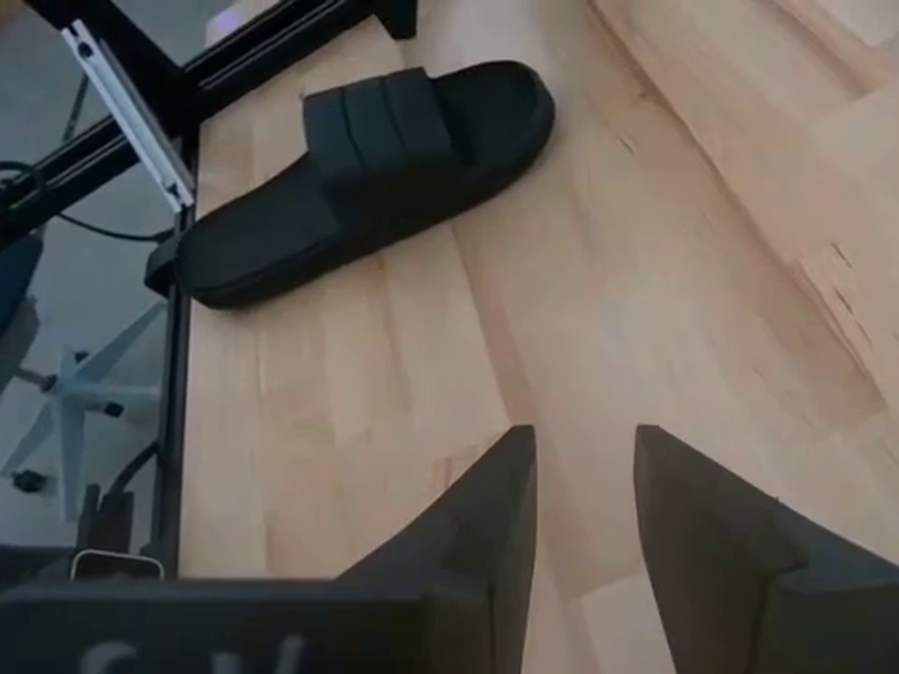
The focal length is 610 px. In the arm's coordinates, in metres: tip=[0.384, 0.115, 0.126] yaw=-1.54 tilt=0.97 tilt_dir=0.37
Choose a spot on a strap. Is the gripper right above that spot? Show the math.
Strap: pixel (379, 141)
Going straight down, the gripper lands at: (733, 573)
Offset right in the image ≈ -0.141 m
Offset up in the image ≈ 0.220 m
Image right, in the arm's axes = (cos(yaw), sin(yaw)) = (cos(-1.54), sin(-1.54)) = (0.031, -1.000)
Image up, in the arm's axes = (-sin(yaw), cos(yaw)) = (1.000, 0.031)
Move = offset right · image right + offset up · image up = -0.141 · (0.031, -1.000) + 0.220 · (1.000, 0.031) = (0.216, 0.148) m
New position = tip + move = (0.384, 0.115) + (0.216, 0.148) = (0.600, 0.263) m
Length of the move = √(0.216² + 0.148²) = 0.262 m
Lined up (within 0.02 m)? 0.262 ≥ 0.02, so no
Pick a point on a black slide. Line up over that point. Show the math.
Black slide: pixel (420, 141)
Going straight down, the gripper lands at: (733, 573)
Offset right in the image ≈ -0.120 m
Offset up in the image ≈ 0.219 m
Image right, in the arm's axes = (cos(yaw), sin(yaw)) = (cos(-1.54), sin(-1.54)) = (0.031, -1.000)
Image up, in the arm's axes = (-sin(yaw), cos(yaw)) = (1.000, 0.031)
Move = offset right · image right + offset up · image up = -0.120 · (0.031, -1.000) + 0.219 · (1.000, 0.031) = (0.215, 0.127) m
New position = tip + move = (0.384, 0.115) + (0.215, 0.127) = (0.599, 0.242) m
Length of the move = √(0.215² + 0.127²) = 0.250 m
Lined up already (within 0.02 m)? 0.250 ≥ 0.02, so no
